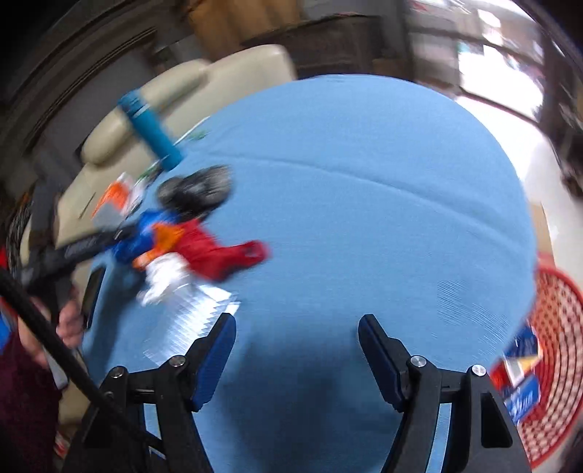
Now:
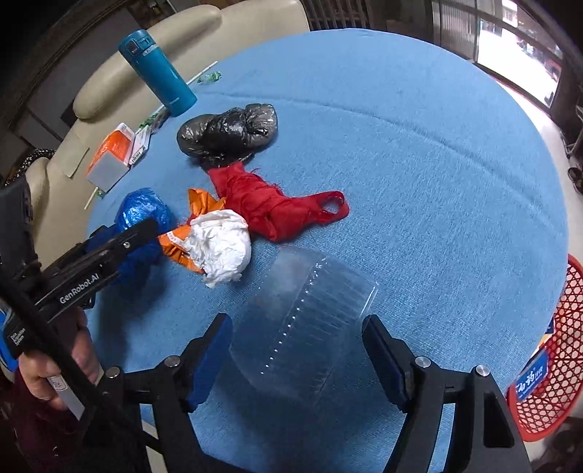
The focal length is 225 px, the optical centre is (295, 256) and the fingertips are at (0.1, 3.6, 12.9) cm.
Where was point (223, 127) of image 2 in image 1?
[186, 189]
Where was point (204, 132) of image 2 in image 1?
[175, 192]
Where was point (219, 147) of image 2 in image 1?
[187, 204]
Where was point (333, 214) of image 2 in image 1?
[254, 259]
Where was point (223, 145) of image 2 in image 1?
[189, 203]
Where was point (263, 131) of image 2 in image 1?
[216, 191]
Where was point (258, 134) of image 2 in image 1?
[211, 194]
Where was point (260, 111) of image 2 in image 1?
[216, 173]
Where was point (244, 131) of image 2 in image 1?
[200, 192]
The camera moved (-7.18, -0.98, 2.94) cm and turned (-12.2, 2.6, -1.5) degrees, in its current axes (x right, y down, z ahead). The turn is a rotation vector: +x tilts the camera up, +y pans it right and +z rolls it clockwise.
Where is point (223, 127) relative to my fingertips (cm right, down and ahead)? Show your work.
Same point in image 1: (186, 189)
Lens distortion: too large to triangulate
Depth by eye ≈ 19.5 cm
Right of the camera ≈ -7.4 cm
Down from the camera ≈ -13.3 cm
Offset = (right, down, depth) - fingertips = (-7.4, -13.3, 19.5) - (0.1, 3.6, 12.9) = (-7.5, -16.9, 6.6) cm
Between the fingers? no
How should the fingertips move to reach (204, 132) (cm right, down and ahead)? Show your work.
Same point in image 1: (175, 192)
Lens distortion: too large to triangulate
Depth by eye ≈ 20.1 cm
Right of the camera ≈ -9.8 cm
Down from the camera ≈ -13.4 cm
Offset = (right, down, depth) - fingertips = (-9.8, -13.4, 20.1) - (0.1, 3.6, 12.9) = (-9.9, -17.0, 7.2) cm
Between the fingers? no
